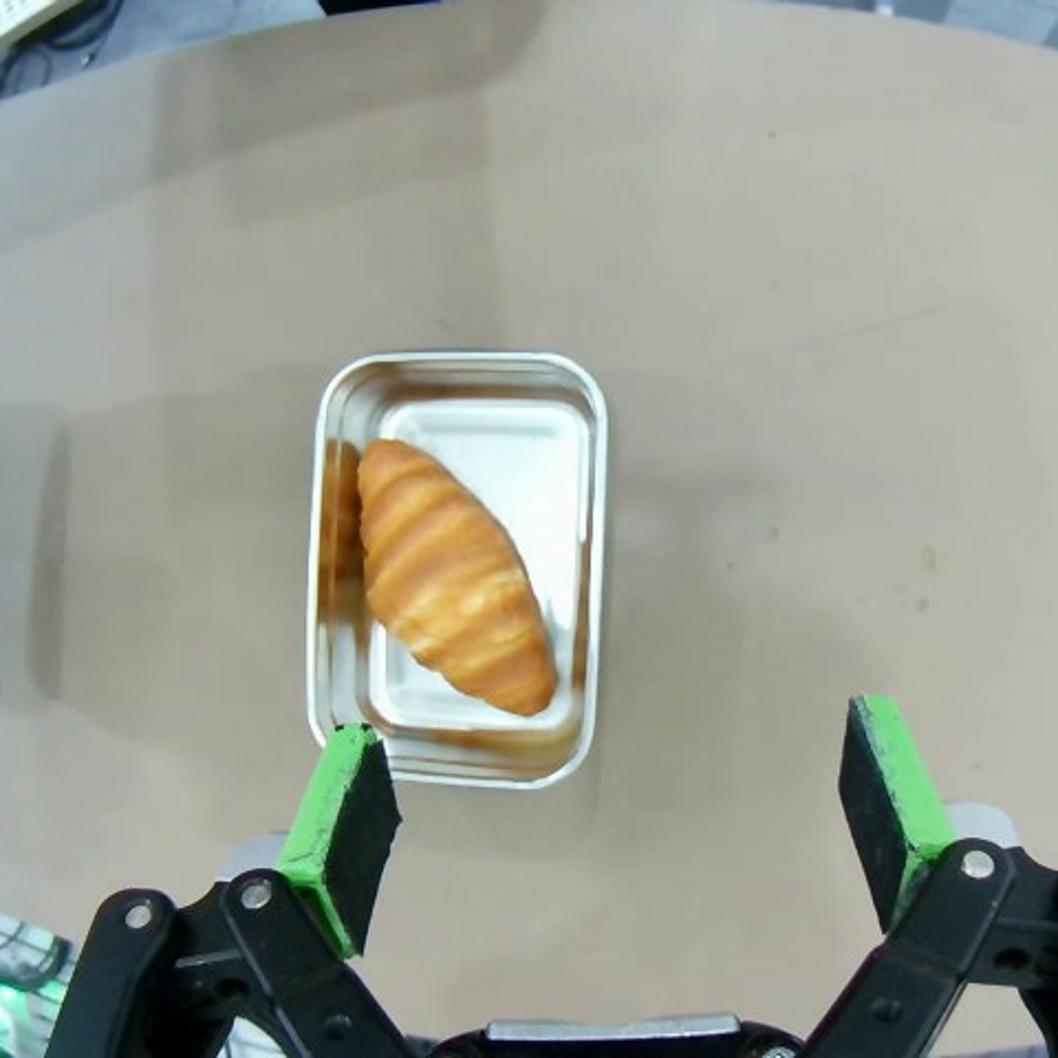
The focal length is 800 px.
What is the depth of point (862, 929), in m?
0.382
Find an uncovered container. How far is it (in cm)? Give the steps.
Location: (510, 419)
Opposite edges: (309, 560), (600, 573)
Size in pixels = √((600 − 309)² + (573 − 560)²) = 291 px
Physical size ≈ 13.4 cm
Depth = focal length × physical size / size in pixels = 800 × 13.4 / 291 = 36.8 cm
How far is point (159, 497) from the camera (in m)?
0.397
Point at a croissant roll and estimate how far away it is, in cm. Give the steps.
Location: (448, 583)
Opposite edges: (360, 492), (555, 687)
Size in pixels = √((555 − 360)² + (687 − 492)²) = 276 px
Physical size ≈ 12.9 cm
Depth = focal length × physical size / size in pixels = 800 × 12.9 / 276 = 37.4 cm
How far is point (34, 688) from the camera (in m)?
0.404
